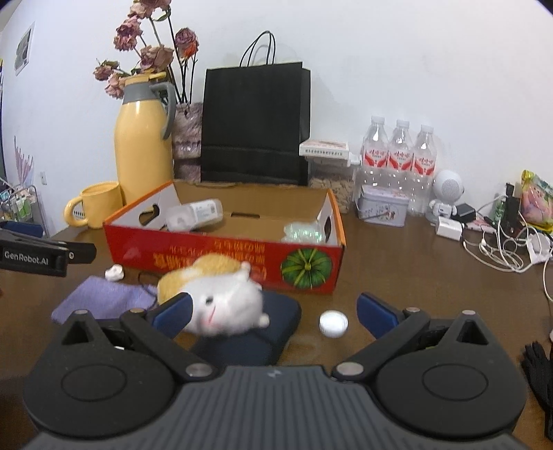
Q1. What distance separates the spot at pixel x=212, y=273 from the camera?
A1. 244 mm

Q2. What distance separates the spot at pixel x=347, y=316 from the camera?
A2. 276 mm

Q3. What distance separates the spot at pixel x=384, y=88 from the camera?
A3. 518 mm

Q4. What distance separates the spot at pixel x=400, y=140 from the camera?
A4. 526 mm

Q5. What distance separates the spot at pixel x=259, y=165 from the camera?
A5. 580 mm

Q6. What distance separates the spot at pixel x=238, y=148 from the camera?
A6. 582 mm

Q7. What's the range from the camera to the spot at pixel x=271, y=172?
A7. 577 mm

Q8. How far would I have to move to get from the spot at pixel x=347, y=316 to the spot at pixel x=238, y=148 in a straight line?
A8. 455 mm

